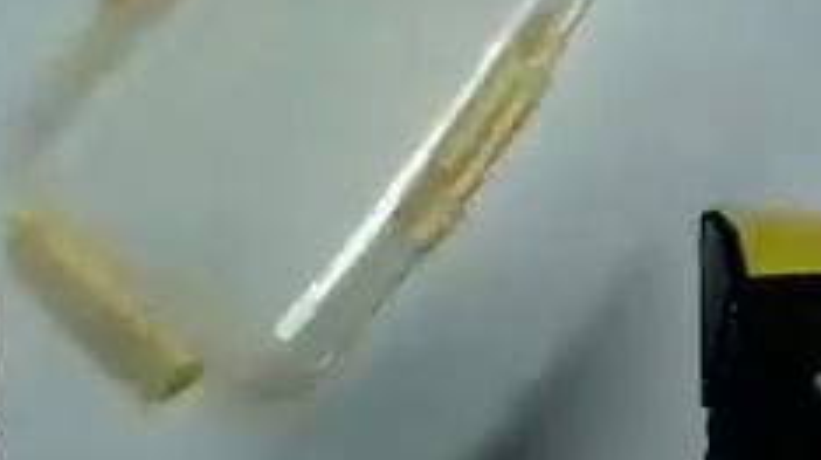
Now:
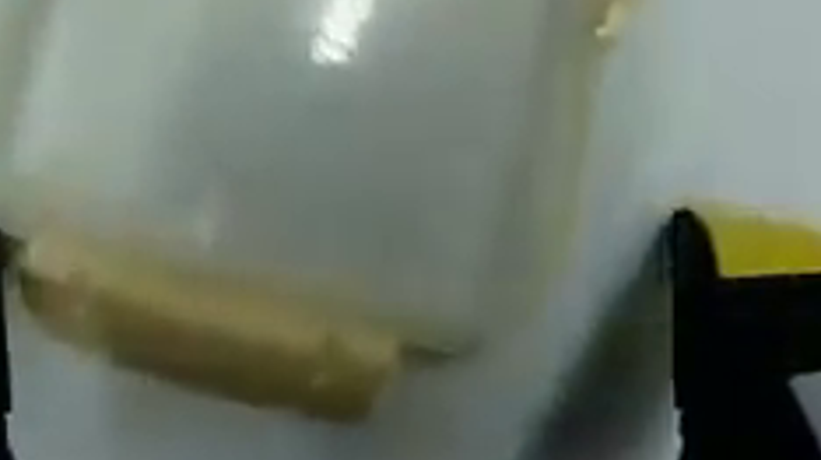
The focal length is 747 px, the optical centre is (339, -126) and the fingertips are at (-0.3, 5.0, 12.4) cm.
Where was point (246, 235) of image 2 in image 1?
[154, 268]
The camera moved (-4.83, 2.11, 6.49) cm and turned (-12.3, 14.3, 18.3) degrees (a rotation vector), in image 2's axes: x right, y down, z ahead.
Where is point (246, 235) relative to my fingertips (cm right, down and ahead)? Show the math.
In image 1: (154, 268)
Lens distortion: large, but it has little effect on this depth
Corrected for the turn = (154, 268) rotated by (12.3, -14.3, -18.3) degrees = (81, 168)
Shift in x = 81 - 246 = -165 px
Pixels from centre = 81 - 339 = -258 px
Depth = (focal length * move right - pixels from centre * move ahead) / shift = (747 * (-4.83) - (-258) * 6.49) / (-165) = (-3608.01 - (-1674.42)) / (-165) = -1933.59 / (-165) = 11.7 cm
Right of the camera ~ -1.6 cm
Down from the camera ~ 6.2 cm
Offset = (right, down, depth) - fingertips = (-1.6, 6.2, 11.7) - (-0.3, 5.0, 12.4) = (-1.3, 1.2, -0.7) cm
Would closing now pinch that exact spot? maybe
